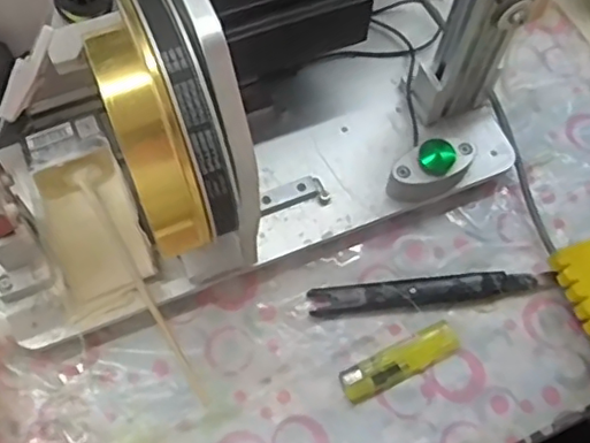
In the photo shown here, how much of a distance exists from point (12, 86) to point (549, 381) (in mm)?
348

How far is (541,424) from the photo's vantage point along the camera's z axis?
405 millimetres

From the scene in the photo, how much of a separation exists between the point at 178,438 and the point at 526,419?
21.0cm

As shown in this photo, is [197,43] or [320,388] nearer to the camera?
[197,43]

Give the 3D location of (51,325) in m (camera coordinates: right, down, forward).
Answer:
(-0.147, 0.062, 0.395)

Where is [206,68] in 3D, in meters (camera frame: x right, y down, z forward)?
(-0.035, -0.060, 0.261)

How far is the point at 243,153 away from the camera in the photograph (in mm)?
286

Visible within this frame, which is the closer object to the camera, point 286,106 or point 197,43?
point 197,43

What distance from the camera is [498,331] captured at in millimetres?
427

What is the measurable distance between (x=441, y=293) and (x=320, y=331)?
82 millimetres

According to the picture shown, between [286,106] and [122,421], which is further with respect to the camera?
[286,106]

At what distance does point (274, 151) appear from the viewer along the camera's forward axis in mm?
452

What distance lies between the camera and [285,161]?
0.449m

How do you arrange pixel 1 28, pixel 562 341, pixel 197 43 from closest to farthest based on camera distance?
pixel 197 43
pixel 1 28
pixel 562 341

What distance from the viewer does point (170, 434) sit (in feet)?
1.286

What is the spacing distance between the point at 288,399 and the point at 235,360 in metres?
0.041

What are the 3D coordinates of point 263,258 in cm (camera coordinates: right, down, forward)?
(-2.0, 2.3, 41.9)

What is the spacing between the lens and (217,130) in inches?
10.43

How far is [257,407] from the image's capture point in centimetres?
39.9

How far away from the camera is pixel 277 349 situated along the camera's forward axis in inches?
16.39

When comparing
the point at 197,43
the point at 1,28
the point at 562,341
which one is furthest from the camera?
the point at 562,341

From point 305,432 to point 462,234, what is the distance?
168 millimetres

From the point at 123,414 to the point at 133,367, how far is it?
0.029m
